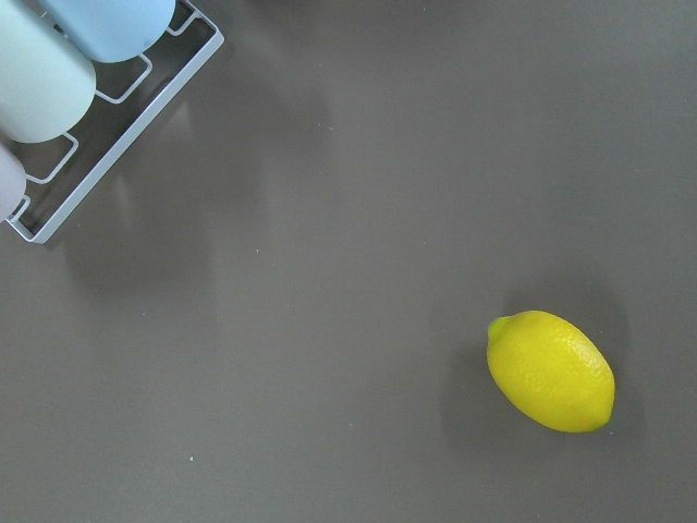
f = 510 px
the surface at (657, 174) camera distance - 0.367 meters
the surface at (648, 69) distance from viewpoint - 0.374 meters
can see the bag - N
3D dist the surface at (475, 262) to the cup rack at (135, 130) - 0.288 meters
